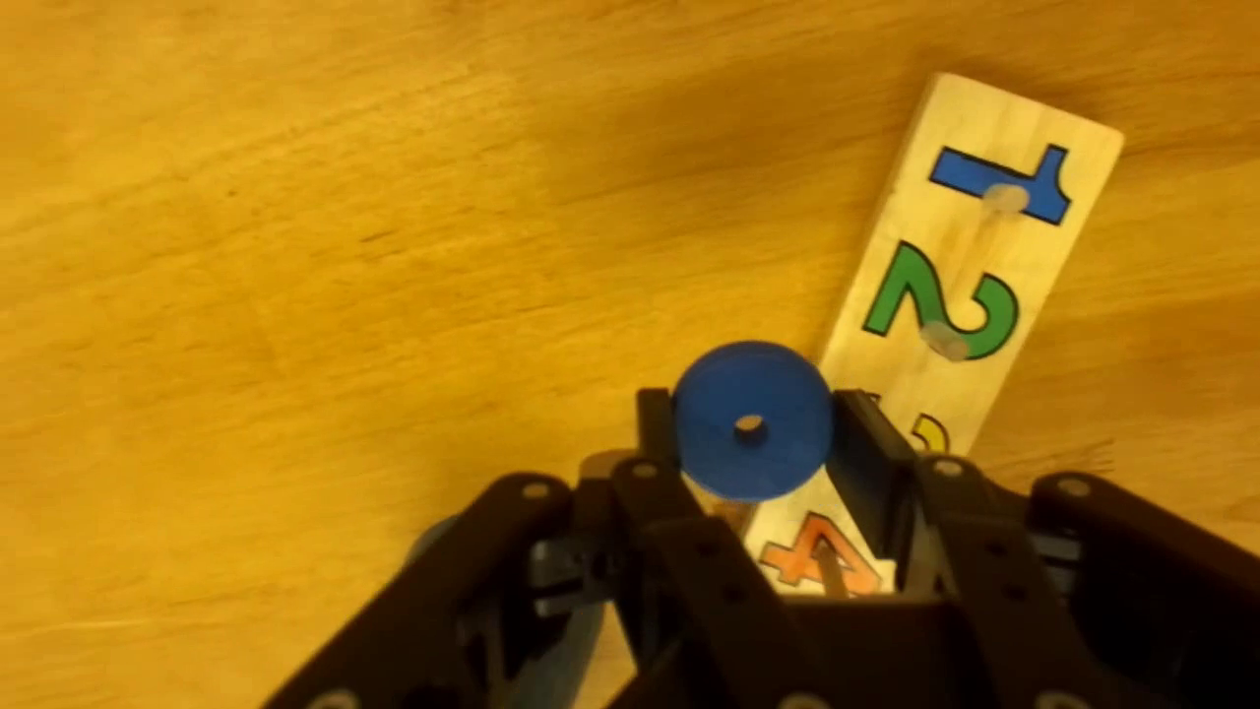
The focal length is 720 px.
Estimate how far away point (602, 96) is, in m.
0.22
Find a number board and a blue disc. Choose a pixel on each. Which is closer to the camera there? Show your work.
Number board: at (1004, 165), depth ≈ 20.7 cm
Blue disc: at (750, 392), depth ≈ 16.4 cm
Comparison: 16.4 < 20.7
Closer: blue disc
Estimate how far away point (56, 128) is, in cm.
23.7
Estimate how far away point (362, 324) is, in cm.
24.8
